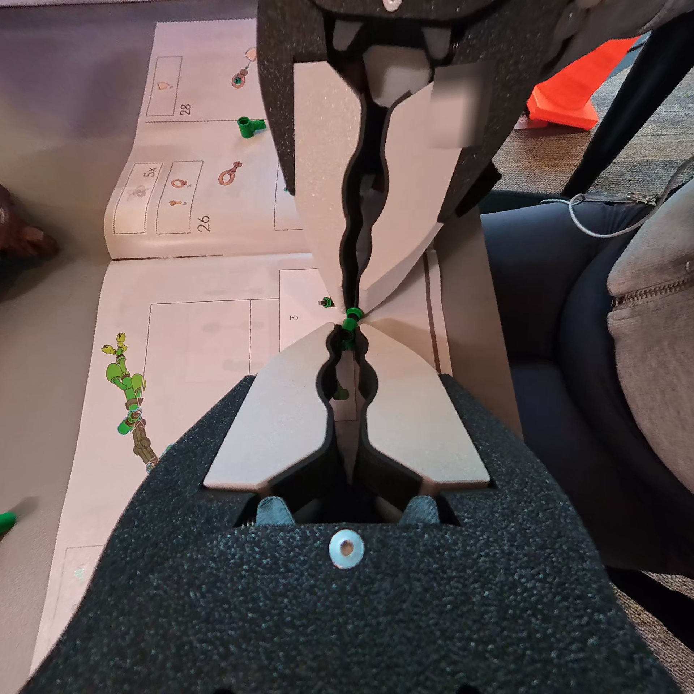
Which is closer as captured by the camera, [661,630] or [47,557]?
[47,557]

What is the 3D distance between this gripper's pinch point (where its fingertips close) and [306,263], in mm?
44

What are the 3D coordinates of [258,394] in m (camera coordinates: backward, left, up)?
(-0.088, 0.027, -0.014)

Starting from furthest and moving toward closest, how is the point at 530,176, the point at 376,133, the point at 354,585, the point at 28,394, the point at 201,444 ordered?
the point at 530,176
the point at 28,394
the point at 376,133
the point at 201,444
the point at 354,585

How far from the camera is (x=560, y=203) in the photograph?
0.319 meters

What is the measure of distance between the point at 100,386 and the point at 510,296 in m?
0.332

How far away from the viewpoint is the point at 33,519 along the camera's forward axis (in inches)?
4.91

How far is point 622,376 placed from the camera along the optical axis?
20.0 centimetres

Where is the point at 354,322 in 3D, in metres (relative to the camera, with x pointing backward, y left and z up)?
(-0.137, -0.003, 0.011)

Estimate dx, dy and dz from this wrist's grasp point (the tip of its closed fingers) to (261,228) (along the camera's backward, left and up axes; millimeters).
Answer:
(-18, 47, 57)

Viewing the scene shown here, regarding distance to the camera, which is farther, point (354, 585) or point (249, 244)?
point (249, 244)

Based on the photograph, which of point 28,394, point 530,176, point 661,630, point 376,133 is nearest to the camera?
point 376,133

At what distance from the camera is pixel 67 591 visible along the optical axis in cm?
11.8

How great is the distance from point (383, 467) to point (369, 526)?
17 millimetres

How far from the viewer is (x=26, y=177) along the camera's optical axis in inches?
6.80

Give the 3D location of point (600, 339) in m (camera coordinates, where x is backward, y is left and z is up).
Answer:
(-0.232, -0.202, 0.006)

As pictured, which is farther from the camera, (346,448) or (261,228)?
(261,228)

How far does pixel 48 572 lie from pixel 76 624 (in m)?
0.120

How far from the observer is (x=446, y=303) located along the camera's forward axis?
0.495ft

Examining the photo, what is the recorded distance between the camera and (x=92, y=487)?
12.8 cm

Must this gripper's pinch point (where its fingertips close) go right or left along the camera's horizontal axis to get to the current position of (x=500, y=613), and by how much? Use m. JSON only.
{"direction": "right", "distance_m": 0.022}

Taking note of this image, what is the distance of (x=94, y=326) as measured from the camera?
0.486ft

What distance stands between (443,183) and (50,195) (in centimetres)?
21.9

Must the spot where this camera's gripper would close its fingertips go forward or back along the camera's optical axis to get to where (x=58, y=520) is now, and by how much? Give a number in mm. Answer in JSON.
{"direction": "back", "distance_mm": 20}

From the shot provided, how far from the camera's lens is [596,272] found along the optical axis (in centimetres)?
25.6

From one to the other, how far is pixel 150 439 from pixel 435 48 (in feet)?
0.598

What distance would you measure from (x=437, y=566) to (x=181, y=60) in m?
0.304
